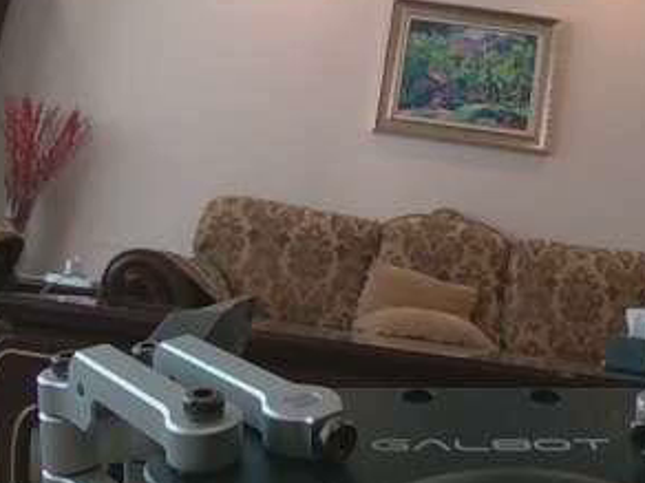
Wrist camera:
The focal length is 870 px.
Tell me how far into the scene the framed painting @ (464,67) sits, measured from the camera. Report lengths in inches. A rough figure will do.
About 158 inches.
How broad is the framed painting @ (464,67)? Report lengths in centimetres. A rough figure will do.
Maybe 77 centimetres.
